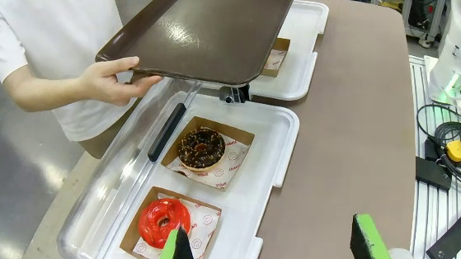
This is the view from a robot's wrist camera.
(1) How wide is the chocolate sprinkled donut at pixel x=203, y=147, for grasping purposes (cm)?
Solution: Close to 8.9 centimetres.
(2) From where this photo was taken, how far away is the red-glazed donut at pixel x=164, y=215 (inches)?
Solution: Maybe 19.1 inches.
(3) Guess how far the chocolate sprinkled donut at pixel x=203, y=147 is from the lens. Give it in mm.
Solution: The depth is 570 millimetres.
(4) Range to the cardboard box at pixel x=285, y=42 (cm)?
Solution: Its depth is about 75.3 centimetres.
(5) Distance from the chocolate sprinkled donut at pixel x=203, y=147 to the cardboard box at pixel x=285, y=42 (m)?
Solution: Approximately 0.377 metres.
